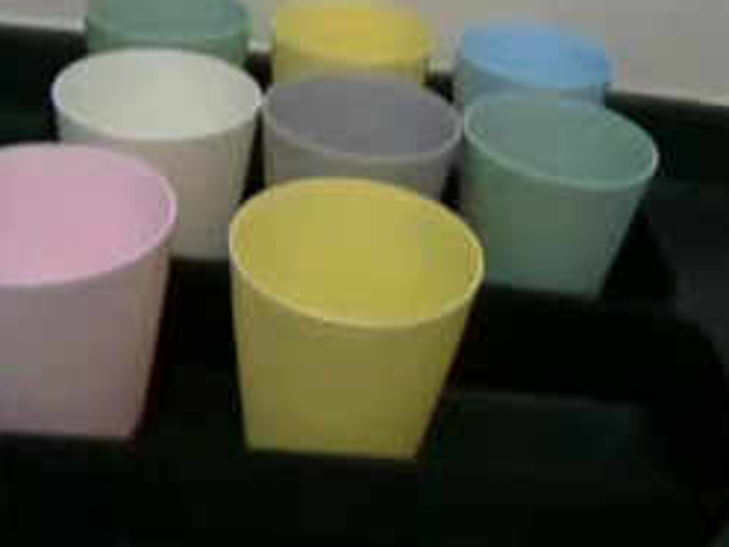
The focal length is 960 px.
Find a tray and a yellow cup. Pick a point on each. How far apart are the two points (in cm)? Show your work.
Tray: pixel (583, 445), depth ≈ 34.0 cm
Yellow cup: pixel (354, 254), depth ≈ 31.3 cm
Gap in the image plane ≈ 10.7 cm
Depth gap = 34.0 − 31.3 = 2.7 cm
Straight-line distance = √(gap in the image plane² + depth gap²) = √(10.7² + 2.7²) = 11.0 cm
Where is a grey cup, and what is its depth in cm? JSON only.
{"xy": [354, 124], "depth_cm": 37.8}
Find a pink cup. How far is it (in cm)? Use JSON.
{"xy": [36, 224], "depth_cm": 30.1}
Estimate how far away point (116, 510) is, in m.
0.273
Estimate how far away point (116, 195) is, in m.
0.301
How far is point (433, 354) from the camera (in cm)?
26.2
